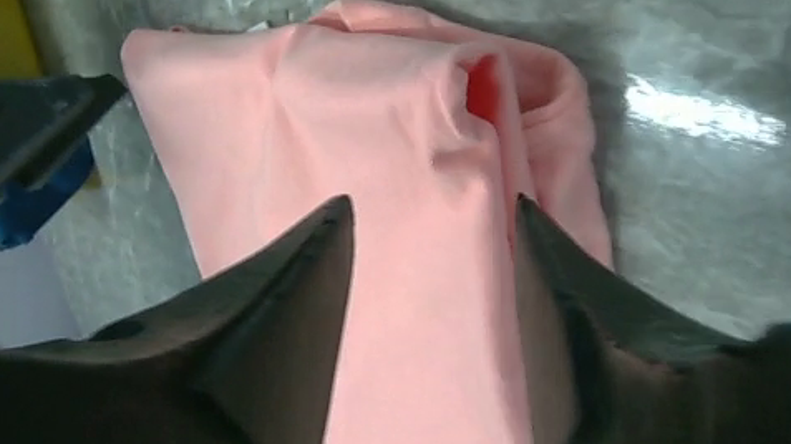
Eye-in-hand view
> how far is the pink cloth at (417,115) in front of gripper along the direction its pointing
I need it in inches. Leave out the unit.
1.3
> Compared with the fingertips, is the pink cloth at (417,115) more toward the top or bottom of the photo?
top
